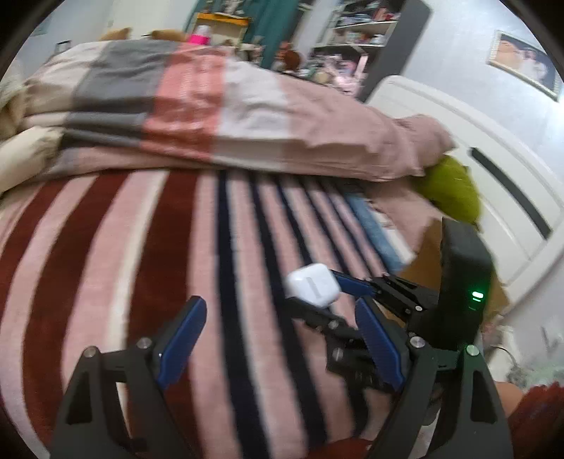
<question>Compared with pixel 231,378, is pixel 169,374 farther from the camera? Write 1 for yes and 0 for no.</question>
<answer>0</answer>
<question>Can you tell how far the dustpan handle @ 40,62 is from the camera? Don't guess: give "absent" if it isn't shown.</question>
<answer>absent</answer>
<question>Give a pixel on any bedspread, and its distance along the optical axis in millimetres. Don't guess: give "absent" if it isn't shown.</question>
<answer>140,247, 246 mm</answer>
<question>Is the camera more than 500 mm away from pixel 322,304? Write 1 for yes and 0 for no.</question>
<answer>0</answer>
